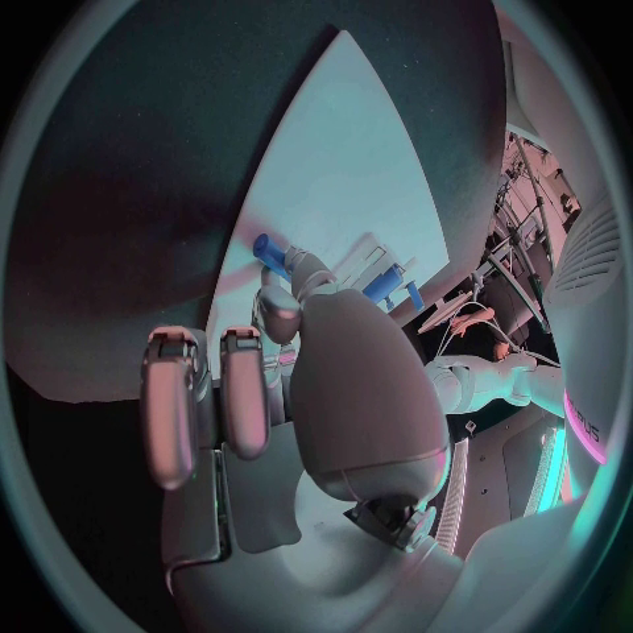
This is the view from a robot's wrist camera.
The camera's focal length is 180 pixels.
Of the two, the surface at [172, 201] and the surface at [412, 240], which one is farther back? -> surface at [412, 240]
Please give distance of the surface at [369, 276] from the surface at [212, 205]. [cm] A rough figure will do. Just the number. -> 16
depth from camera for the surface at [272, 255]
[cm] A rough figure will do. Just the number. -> 12
